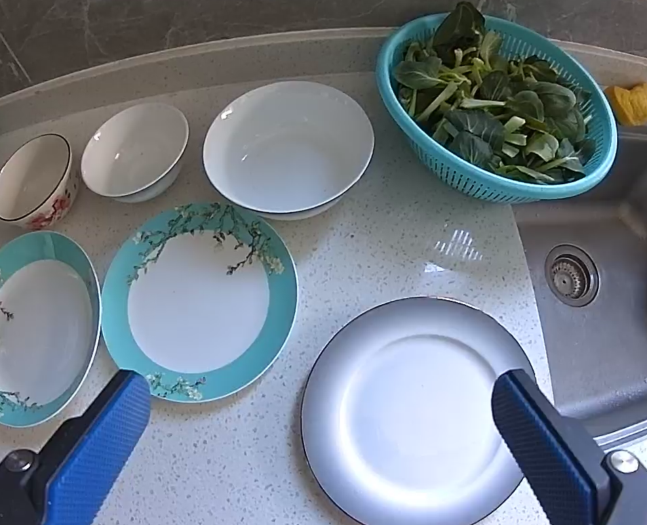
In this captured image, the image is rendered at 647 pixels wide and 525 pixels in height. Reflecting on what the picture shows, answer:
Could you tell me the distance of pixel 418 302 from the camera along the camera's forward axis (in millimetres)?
327

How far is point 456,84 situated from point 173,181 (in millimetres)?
271

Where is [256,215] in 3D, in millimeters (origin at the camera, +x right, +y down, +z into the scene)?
(-58, -40, 355)

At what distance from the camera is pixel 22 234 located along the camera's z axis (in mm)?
366

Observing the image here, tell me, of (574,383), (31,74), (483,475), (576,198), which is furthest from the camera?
(576,198)

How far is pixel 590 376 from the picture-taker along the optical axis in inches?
19.65

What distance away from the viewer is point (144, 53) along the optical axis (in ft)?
1.28

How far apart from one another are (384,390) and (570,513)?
24.5cm

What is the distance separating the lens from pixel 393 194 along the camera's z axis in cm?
37.2

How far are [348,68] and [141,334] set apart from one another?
34.9cm

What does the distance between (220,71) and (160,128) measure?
0.10 metres

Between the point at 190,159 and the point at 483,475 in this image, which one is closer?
the point at 483,475

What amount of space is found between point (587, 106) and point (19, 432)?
636 mm

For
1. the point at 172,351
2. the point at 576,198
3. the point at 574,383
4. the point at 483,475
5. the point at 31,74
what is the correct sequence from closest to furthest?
the point at 483,475, the point at 172,351, the point at 31,74, the point at 574,383, the point at 576,198

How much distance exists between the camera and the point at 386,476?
277 mm

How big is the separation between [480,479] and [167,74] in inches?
19.60

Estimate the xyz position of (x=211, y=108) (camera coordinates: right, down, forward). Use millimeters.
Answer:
(-121, -167, 419)

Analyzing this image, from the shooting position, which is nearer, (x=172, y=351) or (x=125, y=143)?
(x=172, y=351)

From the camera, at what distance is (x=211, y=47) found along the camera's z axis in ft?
1.28

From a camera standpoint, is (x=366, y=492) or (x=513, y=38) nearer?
(x=366, y=492)

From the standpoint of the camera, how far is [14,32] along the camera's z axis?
0.31 metres

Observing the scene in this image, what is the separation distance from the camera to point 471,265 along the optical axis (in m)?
0.34

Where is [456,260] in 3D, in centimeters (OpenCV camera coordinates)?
(11.5, -0.1, 34.6)
